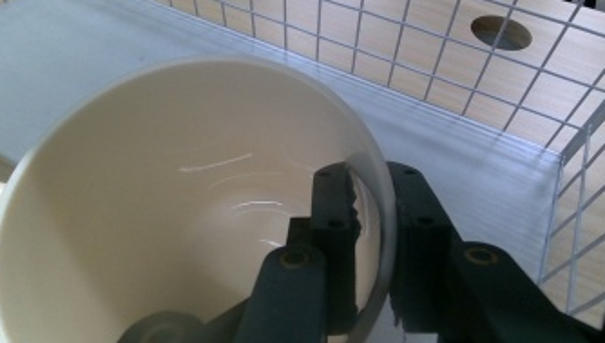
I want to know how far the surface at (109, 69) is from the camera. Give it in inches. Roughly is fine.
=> 10 in
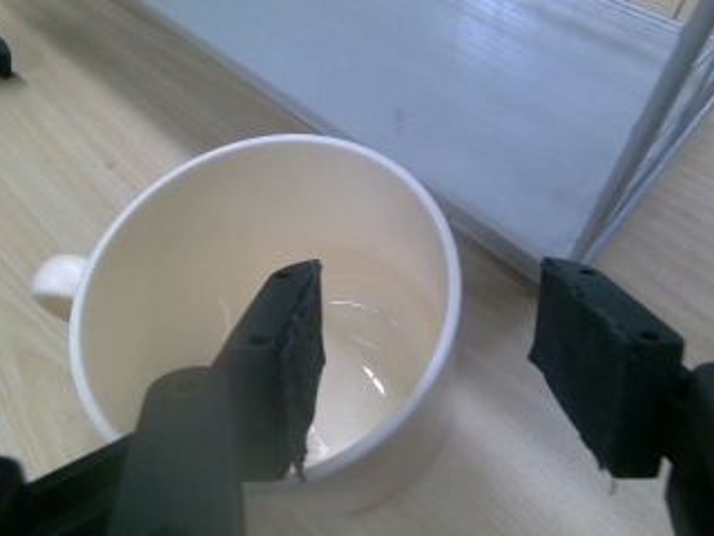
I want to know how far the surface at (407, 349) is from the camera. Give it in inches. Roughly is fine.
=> 7 in
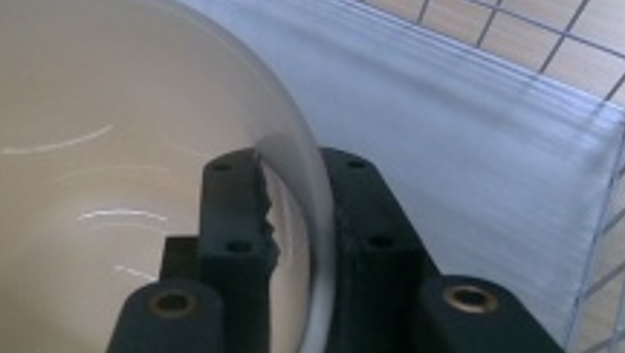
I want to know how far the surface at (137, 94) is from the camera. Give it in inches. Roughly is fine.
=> 6 in
